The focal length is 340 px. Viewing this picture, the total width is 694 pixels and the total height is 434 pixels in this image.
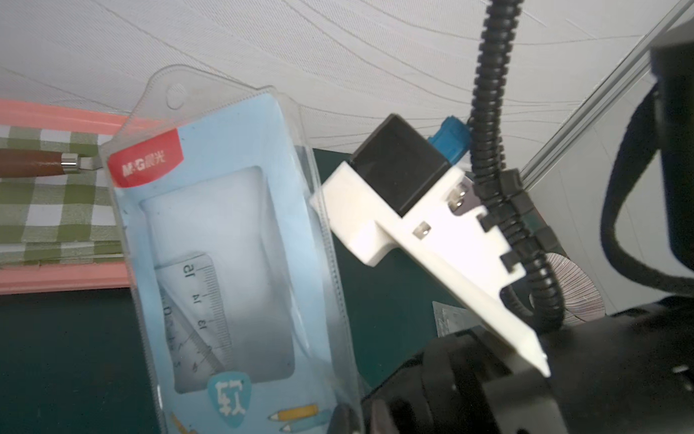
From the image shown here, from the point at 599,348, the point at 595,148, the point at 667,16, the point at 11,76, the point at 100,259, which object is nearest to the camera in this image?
the point at 599,348

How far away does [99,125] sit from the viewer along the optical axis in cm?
39.5

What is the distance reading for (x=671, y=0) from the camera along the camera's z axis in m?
0.54

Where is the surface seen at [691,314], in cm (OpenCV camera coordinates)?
(10.9, 2.9, 10.1)

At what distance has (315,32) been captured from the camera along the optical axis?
1.431ft

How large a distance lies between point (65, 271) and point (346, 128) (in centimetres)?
39.3

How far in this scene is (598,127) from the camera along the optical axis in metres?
0.65

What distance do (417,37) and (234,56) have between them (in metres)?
0.25

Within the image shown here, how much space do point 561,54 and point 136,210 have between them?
66.2cm

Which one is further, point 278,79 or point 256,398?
point 278,79

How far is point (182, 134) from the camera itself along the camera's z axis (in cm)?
11.6

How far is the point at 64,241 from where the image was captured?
0.31 m

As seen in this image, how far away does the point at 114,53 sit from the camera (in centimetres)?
39.2

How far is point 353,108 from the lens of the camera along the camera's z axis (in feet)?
1.74

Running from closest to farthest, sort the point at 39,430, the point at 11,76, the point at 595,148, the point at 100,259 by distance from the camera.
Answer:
the point at 39,430 → the point at 100,259 → the point at 11,76 → the point at 595,148

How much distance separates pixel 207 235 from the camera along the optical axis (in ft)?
0.37

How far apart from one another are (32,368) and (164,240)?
24.0 centimetres

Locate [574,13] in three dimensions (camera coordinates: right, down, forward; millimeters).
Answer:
(342, -285, 512)

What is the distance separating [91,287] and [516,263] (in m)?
0.34

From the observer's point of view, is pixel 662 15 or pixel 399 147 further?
pixel 662 15

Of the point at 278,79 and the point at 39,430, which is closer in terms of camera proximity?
the point at 39,430

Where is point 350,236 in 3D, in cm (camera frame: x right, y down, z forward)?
(0.1, 0.7, 12.8)

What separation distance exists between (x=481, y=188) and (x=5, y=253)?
0.37 meters
